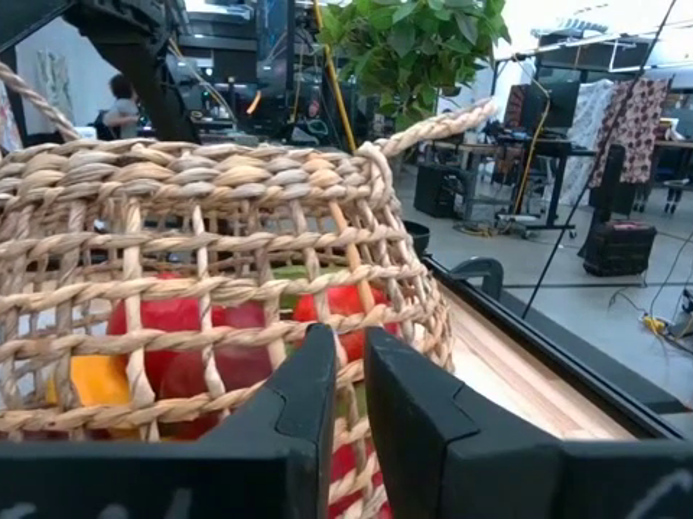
> How far back from the lens is the point at (x=641, y=302)? In m, please.
Somewhere near 3.47m.
> how far away is the point at (x=459, y=385) from the camera in this shot
In m, please.
About 0.08m from the camera.
> Camera distance of the point at (x=506, y=82)? In m, please.
5.02m or so.
> Depth reading at the point at (x=594, y=97)? In m, please.
The camera is 4.94m from the point at (x=594, y=97).
> Find the distance between the point at (x=620, y=312) and the camera. In m, please.
It's 3.27m away.
